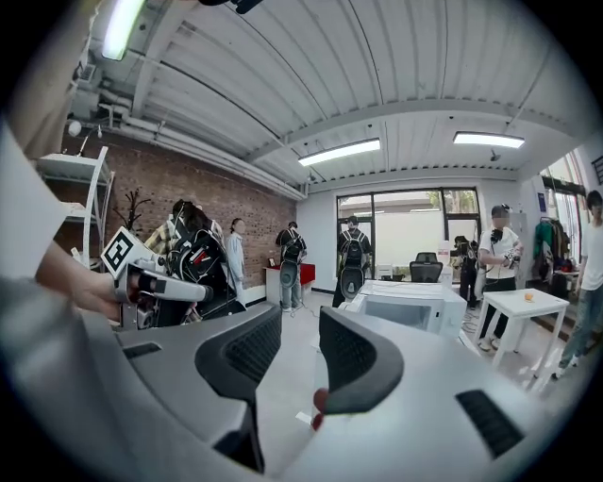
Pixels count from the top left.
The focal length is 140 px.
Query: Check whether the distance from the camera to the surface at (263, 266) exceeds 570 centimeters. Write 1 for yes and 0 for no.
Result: 0
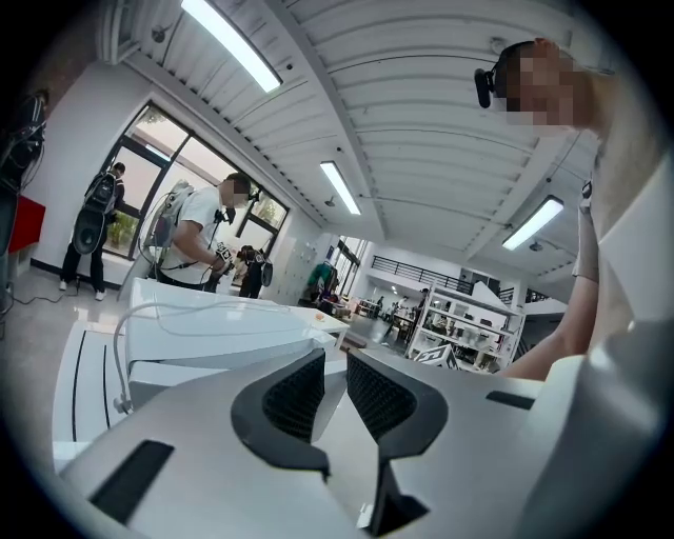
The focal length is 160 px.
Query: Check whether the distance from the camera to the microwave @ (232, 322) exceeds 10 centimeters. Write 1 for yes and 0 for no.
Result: 1
